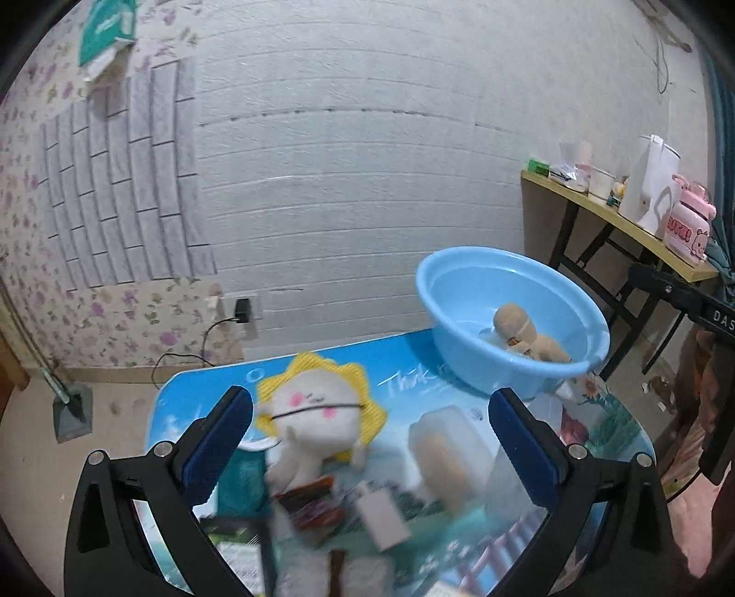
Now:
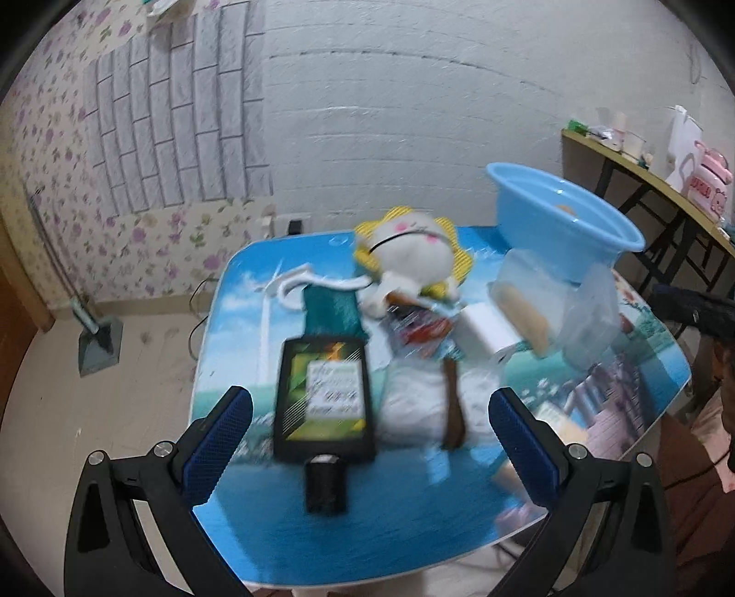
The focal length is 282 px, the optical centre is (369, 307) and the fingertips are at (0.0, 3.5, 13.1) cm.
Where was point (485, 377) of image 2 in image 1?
[371, 569]
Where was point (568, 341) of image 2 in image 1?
[493, 496]
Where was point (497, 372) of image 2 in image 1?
[385, 562]
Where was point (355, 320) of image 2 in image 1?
[260, 493]
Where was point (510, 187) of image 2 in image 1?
[436, 311]
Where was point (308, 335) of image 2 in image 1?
[217, 515]
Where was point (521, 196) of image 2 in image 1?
[447, 327]
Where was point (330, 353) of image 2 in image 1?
[234, 537]
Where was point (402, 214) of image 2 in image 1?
[305, 370]
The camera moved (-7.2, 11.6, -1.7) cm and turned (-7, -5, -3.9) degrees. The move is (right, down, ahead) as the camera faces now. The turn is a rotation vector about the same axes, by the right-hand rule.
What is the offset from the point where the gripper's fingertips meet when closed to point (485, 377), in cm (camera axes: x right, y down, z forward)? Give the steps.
Same point in image 1: (371, 569)
Lens distortion: too large to triangulate
Estimated depth: about 16.6 cm
Right of the camera: about 7.4 cm
Down from the camera: about 4.5 cm
From the fingertips = (right, down, depth) - fingertips = (7.4, 4.5, 16.6) - (0.0, 3.5, 13.1) = (7.4, 1.0, 3.5) cm
Between the fingers? no
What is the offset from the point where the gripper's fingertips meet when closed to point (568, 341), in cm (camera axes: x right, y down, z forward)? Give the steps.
Same point in image 1: (493, 496)
Lens distortion: too large to triangulate
Estimated depth: about 20.6 cm
Right of the camera: about 17.8 cm
Down from the camera: about 3.1 cm
From the fingertips = (right, down, depth) - fingertips = (17.8, 3.1, 20.6) - (0.0, 3.5, 13.1) = (17.8, -0.4, 7.5) cm
Between the fingers? no
